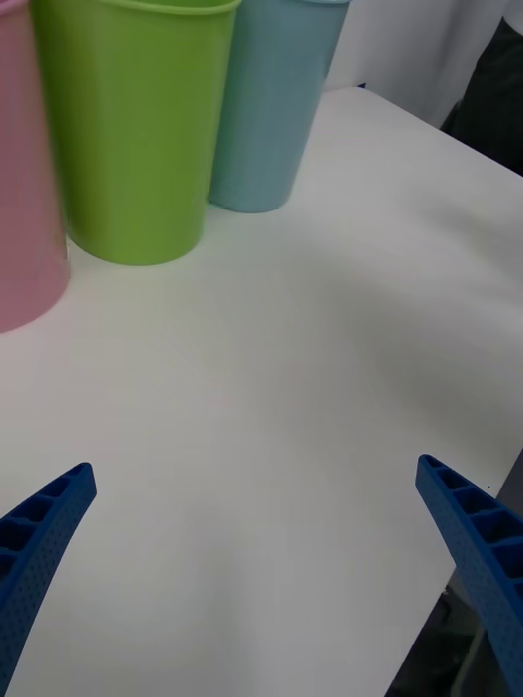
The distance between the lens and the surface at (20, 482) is 28.9 cm.
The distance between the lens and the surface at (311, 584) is 28.4 cm.
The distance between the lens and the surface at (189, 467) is 31.6 cm.
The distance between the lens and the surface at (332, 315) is 44.8 cm.
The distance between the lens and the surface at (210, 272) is 45.4 cm.
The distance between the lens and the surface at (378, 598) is 28.7 cm.
